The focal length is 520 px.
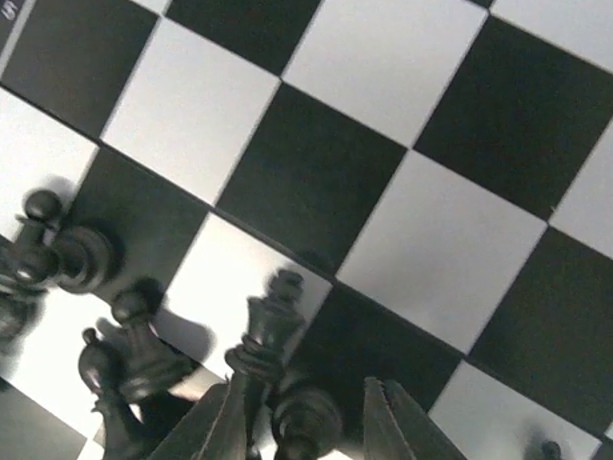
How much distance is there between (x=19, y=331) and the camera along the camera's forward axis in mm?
120

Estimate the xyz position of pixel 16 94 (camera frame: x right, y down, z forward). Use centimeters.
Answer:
(-7.0, -3.3, 12.3)

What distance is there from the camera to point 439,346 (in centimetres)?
11.1

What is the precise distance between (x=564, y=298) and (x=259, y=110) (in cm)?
7.5

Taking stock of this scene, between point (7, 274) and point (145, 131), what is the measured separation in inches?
1.74

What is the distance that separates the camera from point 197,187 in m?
0.117

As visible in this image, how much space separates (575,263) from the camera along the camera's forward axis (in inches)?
4.18

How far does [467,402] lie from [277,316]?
0.044 metres

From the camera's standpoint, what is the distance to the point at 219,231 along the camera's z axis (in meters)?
0.116

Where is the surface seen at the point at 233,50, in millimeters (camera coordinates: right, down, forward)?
(-16, -40, 114)

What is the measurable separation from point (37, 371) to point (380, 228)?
3.52 inches

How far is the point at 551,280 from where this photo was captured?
0.107 meters

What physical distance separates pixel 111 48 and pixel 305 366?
85 millimetres

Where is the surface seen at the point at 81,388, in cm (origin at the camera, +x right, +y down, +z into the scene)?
(-5.4, 3.8, 12.3)

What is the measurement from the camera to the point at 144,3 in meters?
0.117

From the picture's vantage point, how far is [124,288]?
120 mm

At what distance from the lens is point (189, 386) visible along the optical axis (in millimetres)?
119

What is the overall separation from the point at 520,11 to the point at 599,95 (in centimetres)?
2.3
